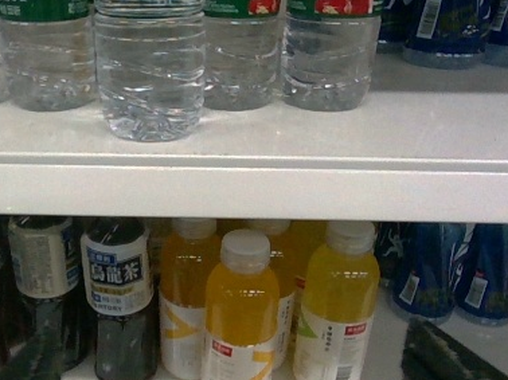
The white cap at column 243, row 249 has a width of four centimetres.
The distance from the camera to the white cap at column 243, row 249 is forty-three centimetres.
